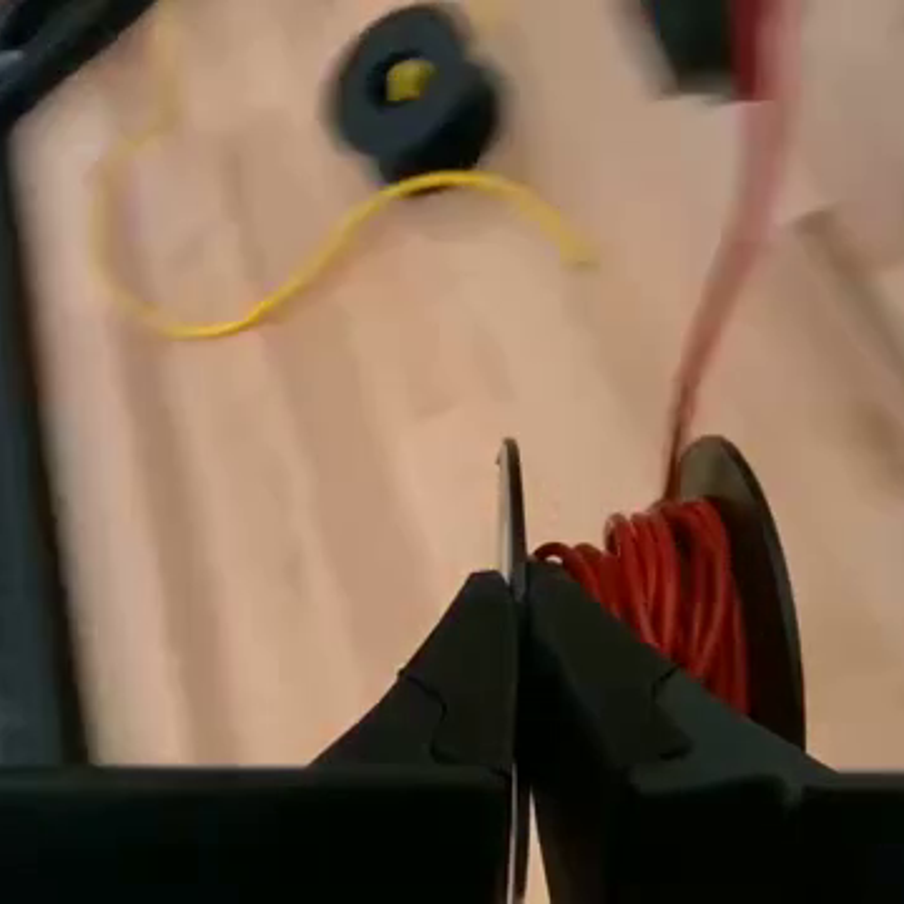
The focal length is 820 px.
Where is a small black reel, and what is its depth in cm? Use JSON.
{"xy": [415, 99], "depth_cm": 32.0}
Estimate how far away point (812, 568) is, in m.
0.247
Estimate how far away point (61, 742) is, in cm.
35.1
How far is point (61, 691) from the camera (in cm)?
36.3
